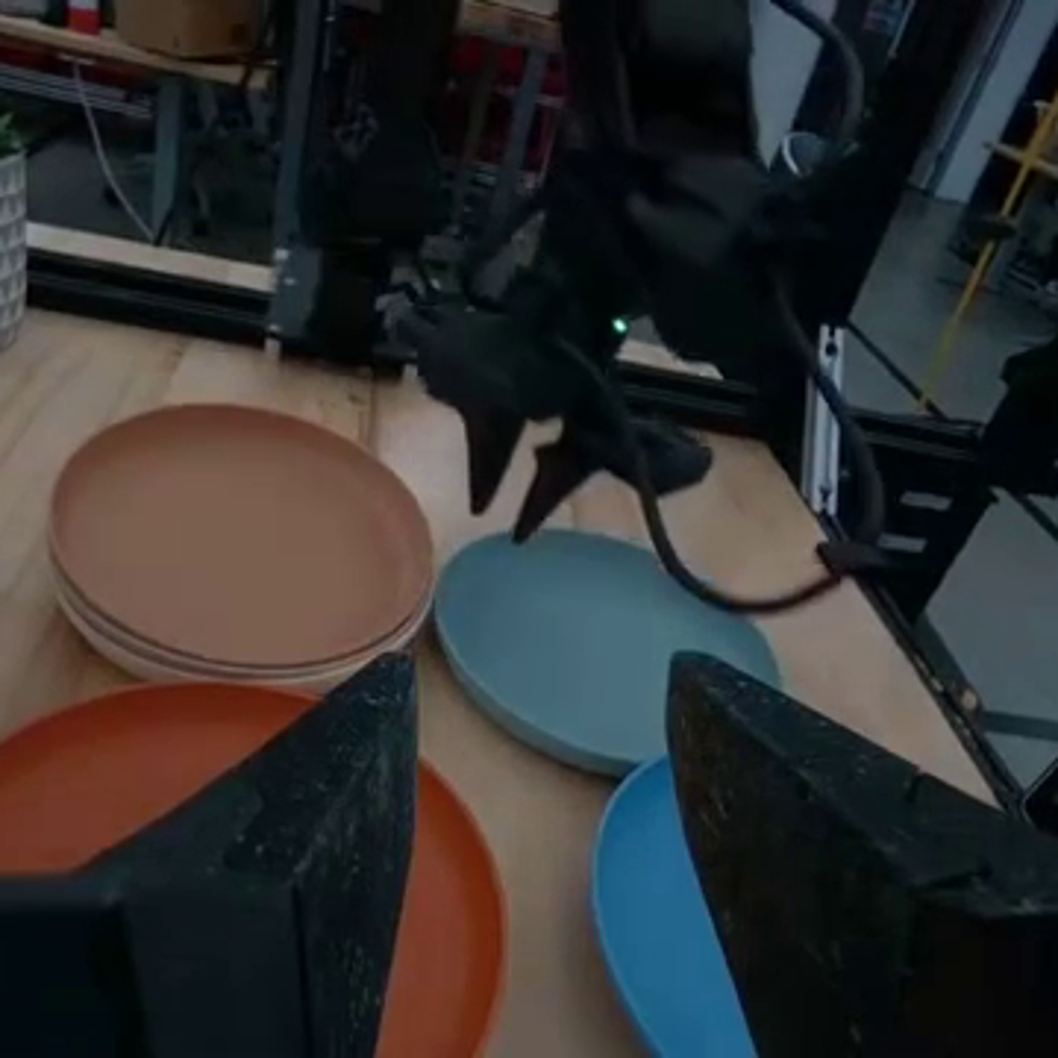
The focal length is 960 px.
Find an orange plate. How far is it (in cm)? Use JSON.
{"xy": [95, 768], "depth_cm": 35.5}
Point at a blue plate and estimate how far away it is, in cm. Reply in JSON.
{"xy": [671, 974], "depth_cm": 34.5}
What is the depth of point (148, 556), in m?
0.462
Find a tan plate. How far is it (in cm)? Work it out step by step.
Position in the image: (239, 530)
Opposite edges: (54, 536), (427, 536)
Apparent size = 427 - 54 = 373 px
Real size ≈ 18.2 cm
Depth = focal length · real size / apparent size = 960 · 18.2 / 373 = 46.8 cm
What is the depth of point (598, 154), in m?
0.401
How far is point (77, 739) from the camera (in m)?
0.358
